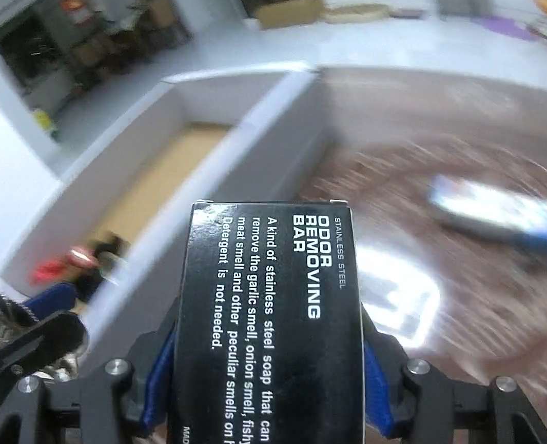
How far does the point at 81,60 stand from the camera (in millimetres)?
3721

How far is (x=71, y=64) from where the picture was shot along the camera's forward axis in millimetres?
3701

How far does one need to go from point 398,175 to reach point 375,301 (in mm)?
148

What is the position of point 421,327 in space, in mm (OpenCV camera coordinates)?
(115, 82, 217)

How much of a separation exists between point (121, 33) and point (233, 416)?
15.384 ft

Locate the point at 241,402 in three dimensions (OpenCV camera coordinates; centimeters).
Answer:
(-0.7, 4.4, 6.8)

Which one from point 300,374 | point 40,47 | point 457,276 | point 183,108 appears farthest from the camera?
point 40,47

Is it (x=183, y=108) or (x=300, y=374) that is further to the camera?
(x=183, y=108)

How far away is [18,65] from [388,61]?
5050 millimetres

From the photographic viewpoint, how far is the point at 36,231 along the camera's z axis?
1.258ft

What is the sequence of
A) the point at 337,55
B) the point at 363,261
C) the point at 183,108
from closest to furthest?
the point at 363,261
the point at 183,108
the point at 337,55

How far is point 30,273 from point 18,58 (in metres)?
5.163

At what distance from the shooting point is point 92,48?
3.621m

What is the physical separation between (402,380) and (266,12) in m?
3.155

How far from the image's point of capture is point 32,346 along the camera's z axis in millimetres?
86

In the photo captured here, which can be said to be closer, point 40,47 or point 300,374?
point 300,374

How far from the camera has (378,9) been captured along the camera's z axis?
206.3cm

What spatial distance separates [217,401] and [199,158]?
1.444 feet

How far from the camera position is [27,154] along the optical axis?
1.643 metres

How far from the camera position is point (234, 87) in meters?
0.429

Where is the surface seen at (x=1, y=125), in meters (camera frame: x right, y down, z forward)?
(-1.776, -0.643, 1.424)

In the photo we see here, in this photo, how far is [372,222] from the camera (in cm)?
29.7

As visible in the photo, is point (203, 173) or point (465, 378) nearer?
point (465, 378)
